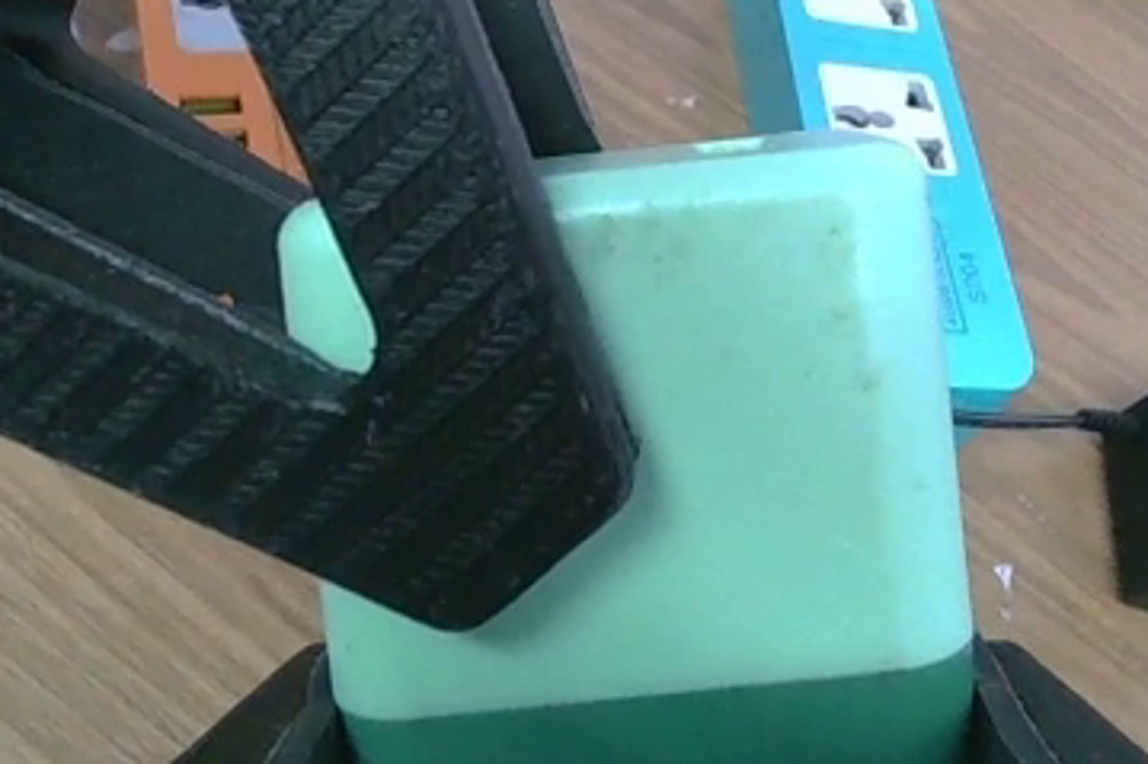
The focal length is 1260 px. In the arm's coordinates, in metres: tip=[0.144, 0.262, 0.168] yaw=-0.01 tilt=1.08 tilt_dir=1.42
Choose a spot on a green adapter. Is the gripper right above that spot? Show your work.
Green adapter: at (740, 676)
Spot straight below the gripper: (663, 719)
Error right in the picture ≈ 0.000 m
Error up in the picture ≈ -0.003 m
Picture right, in the arm's axes = (cos(yaw), sin(yaw)) = (cos(-0.01), sin(-0.01)) = (1.000, -0.010)
Picture up, in the arm's axes = (-sin(yaw), cos(yaw)) = (0.010, 1.000)
Move = error right * picture right + error up * picture up = 0.000 * (1.000, -0.010) + (-0.003) * (0.010, 1.000) = (0.000, -0.003) m
New position = tip + move = (0.144, 0.262) + (0.000, -0.003) = (0.144, 0.259) m
Length of the move = sqrt(0.000^2 + (-0.003)^2) = 0.003 m
Lined up (within 0.02 m)? 0.003 < 0.02, so yes
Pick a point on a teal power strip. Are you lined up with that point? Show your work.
Teal power strip: at (833, 4)
Spot straight below the gripper: (663, 719)
Error right in the picture ≈ 0.083 m
Error up in the picture ≈ 0.231 m
Picture right, in the arm's axes = (cos(yaw), sin(yaw)) = (cos(-0.01), sin(-0.01)) = (1.000, -0.010)
Picture up, in the arm's axes = (-sin(yaw), cos(yaw)) = (0.010, 1.000)
Move = error right * picture right + error up * picture up = 0.083 * (1.000, -0.010) + 0.231 * (0.010, 1.000) = (0.085, 0.230) m
New position = tip + move = (0.144, 0.262) + (0.085, 0.230) = (0.229, 0.492) m
Length of the move = sqrt(0.085^2 + 0.230^2) = 0.245 m
Lined up (within 0.02 m)? 0.245 >= 0.02, so no
